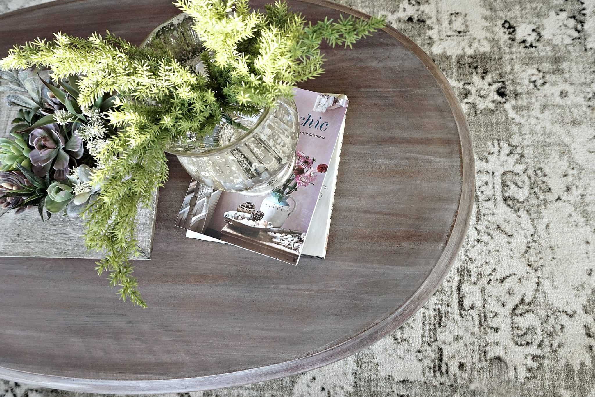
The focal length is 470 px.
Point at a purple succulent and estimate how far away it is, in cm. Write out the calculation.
Position in the image: (53, 151)
Edges: (29, 133), (73, 166)
Size in the image = √((73 - 29)² + (166 - 133)²) = 55 px
Real size ≈ 8.2 cm
Depth = focal length × real size / size in the image = 470 × 8.2 / 55 = 70.1 cm
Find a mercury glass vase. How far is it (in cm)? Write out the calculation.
Position in the image: (229, 142)
Edges: (157, 26), (274, 188)
Size in the image = √((274 - 157)² + (188 - 26)²) = 200 px
Real size ≈ 26.3 cm
Depth = focal length × real size / size in the image = 470 × 26.3 / 200 = 61.8 cm
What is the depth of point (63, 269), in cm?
77.8
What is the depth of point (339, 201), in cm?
75.2
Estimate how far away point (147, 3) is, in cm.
88.2
